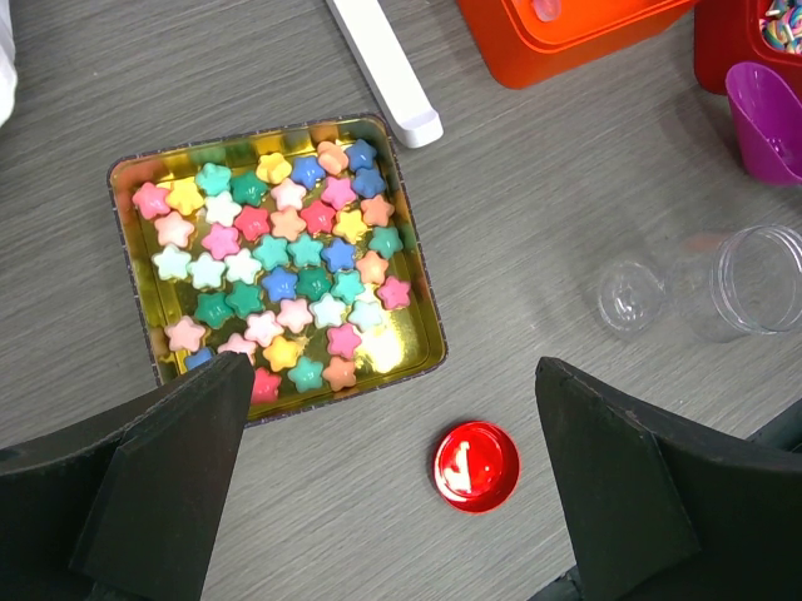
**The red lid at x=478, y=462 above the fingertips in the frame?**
no

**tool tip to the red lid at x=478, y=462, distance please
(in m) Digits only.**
0.239

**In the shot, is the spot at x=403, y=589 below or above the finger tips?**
below

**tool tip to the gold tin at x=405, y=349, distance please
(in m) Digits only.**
0.197

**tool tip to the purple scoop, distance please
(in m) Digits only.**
0.428

